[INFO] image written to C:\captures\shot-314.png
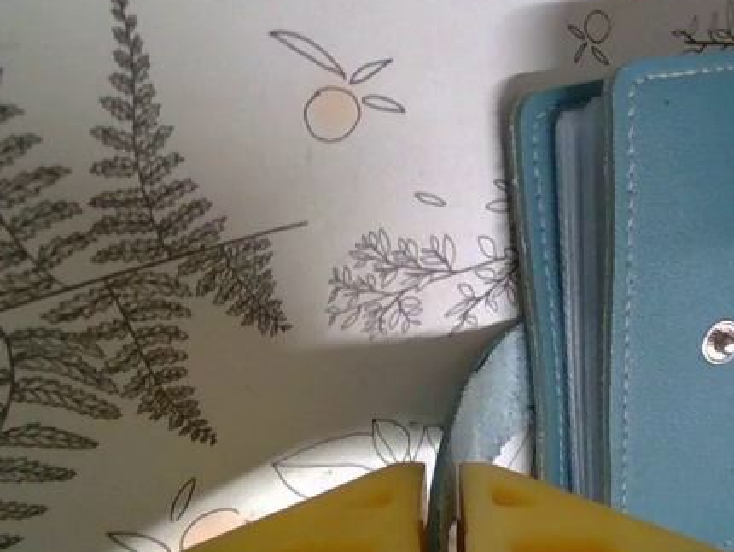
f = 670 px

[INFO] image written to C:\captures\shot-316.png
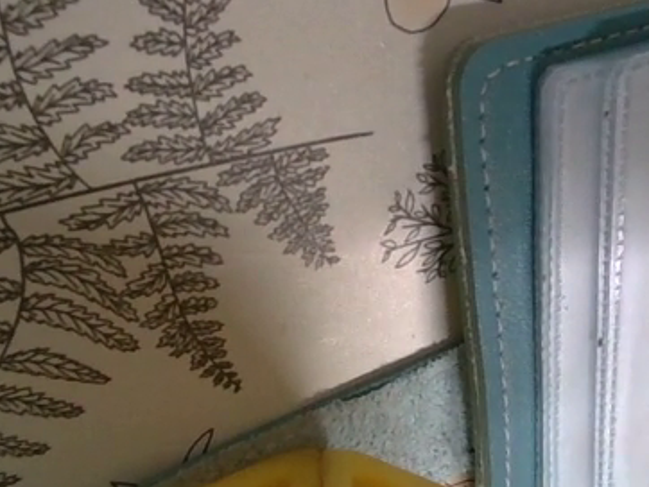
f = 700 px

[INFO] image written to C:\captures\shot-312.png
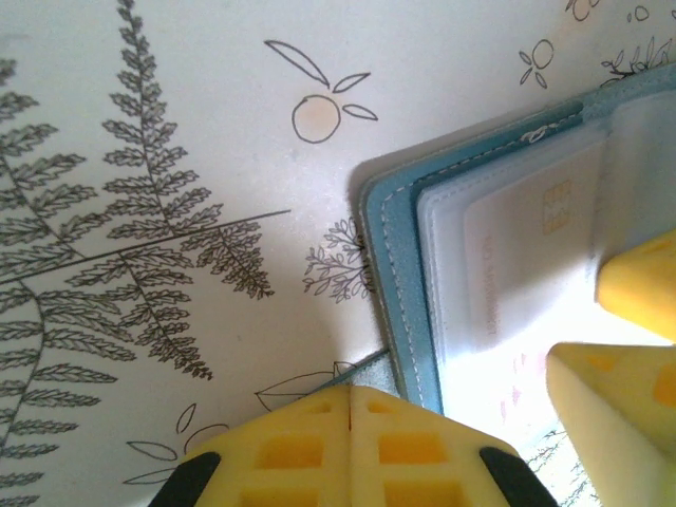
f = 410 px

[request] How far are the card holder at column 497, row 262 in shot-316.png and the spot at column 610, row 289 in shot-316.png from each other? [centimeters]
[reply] 1.8
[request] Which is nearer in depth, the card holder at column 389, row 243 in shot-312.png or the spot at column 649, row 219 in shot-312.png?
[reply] card holder at column 389, row 243 in shot-312.png
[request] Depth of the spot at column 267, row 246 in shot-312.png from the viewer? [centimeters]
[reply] 7.3
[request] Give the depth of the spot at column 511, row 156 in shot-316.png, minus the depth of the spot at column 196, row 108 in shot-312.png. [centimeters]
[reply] 2.4
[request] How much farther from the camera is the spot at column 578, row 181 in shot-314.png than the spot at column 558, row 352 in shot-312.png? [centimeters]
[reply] 2.2
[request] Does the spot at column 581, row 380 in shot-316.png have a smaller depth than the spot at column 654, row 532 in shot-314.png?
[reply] no
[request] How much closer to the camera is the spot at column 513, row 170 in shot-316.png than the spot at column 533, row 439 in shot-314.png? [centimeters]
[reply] 4.4
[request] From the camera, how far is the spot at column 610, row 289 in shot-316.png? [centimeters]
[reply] 9.4
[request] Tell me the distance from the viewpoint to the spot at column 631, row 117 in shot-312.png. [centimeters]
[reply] 9.7
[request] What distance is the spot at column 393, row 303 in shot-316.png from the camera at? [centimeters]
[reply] 9.2
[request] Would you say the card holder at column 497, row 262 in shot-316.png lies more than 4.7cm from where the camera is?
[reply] yes
